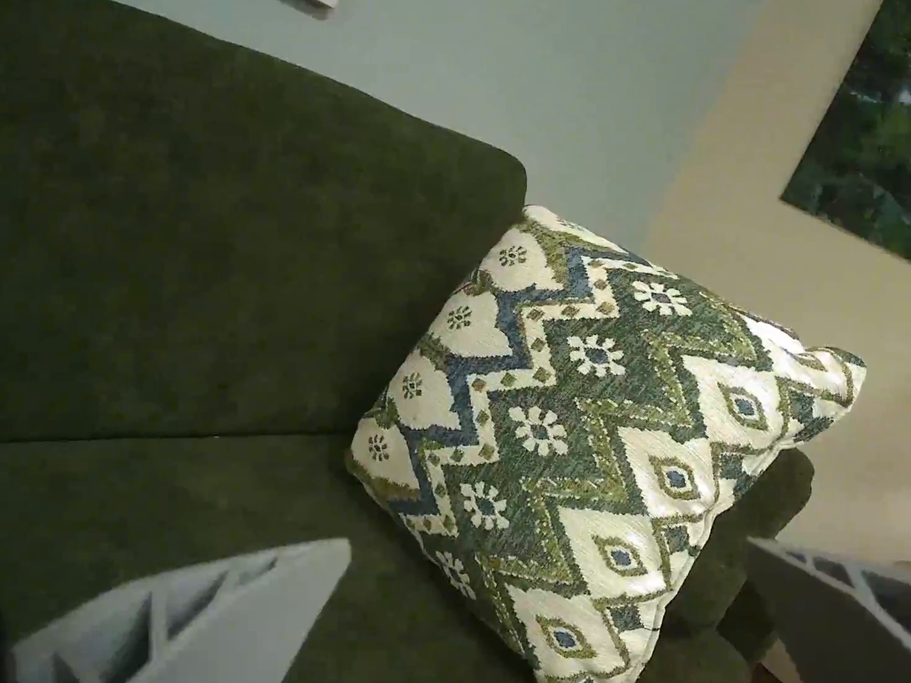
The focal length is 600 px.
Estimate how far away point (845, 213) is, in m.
1.567
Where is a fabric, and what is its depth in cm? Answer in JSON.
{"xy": [68, 212], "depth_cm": 49.9}
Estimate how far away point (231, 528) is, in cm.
55.1
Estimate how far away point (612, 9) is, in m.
1.317
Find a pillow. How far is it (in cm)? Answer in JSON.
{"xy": [587, 405], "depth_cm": 53.3}
